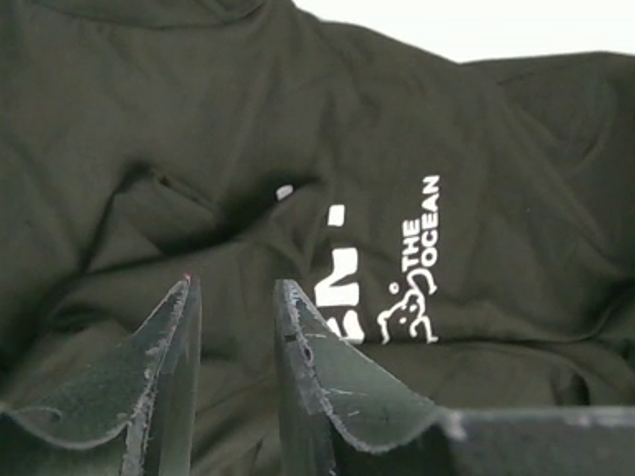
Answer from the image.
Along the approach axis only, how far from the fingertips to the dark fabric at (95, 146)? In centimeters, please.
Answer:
about 14.1cm
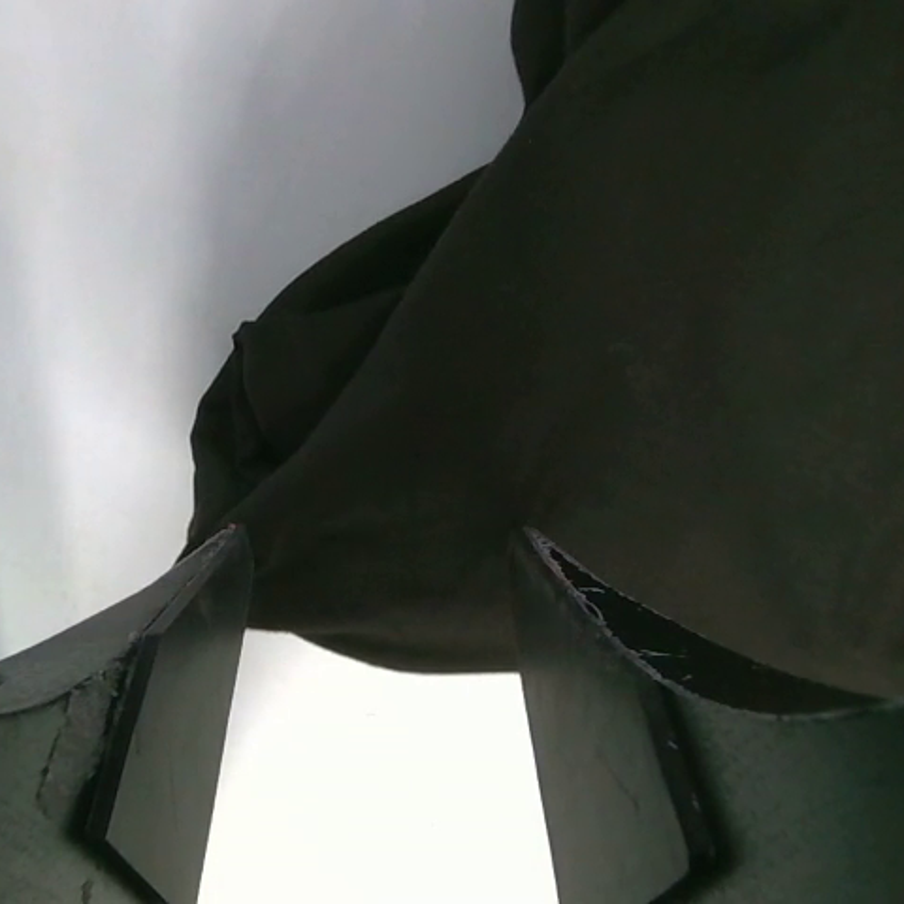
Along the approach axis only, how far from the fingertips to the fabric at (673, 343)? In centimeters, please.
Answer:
about 2.6cm
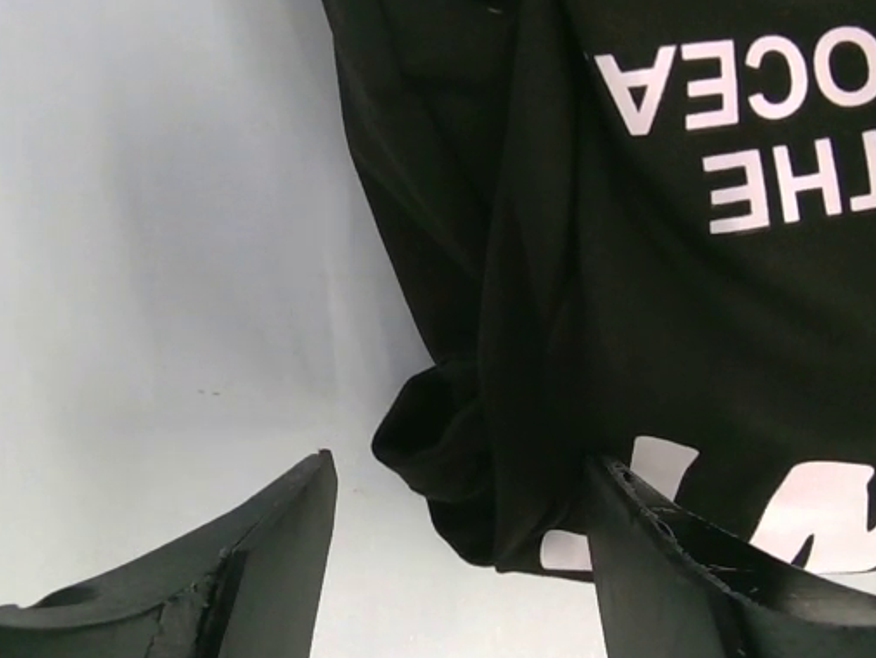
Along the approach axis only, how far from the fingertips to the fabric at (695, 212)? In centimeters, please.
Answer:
about 0.6cm
